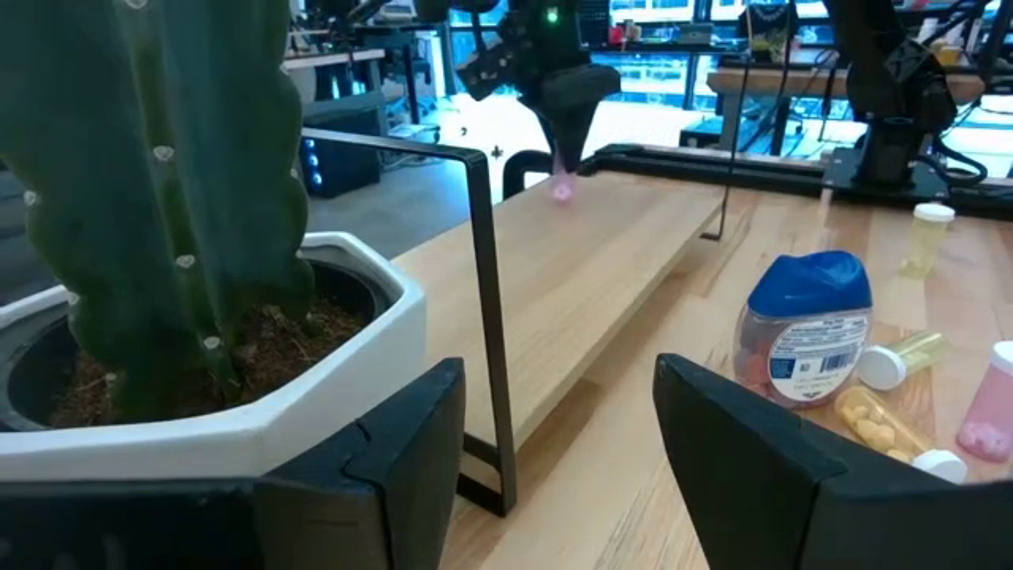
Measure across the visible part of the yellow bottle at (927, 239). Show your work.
Physical span ~ 6.6 cm
Edge pixels: (918, 277), (936, 205)
Span in the image = sqrt((936 - 918)**2 + (277 - 205)**2) = 74 px
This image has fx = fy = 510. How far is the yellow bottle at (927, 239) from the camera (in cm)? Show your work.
Distance from the camera = focal length * physical span / span in the image = 510 * 6.6 / 74 = 45.5 cm
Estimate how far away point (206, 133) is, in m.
0.131
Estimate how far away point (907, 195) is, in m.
0.585
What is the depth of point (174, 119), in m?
0.116
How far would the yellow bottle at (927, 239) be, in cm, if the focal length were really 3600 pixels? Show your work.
Distance from the camera = focal length * physical span / span in the image = 3600 * 6.6 / 74 = 321.1 cm
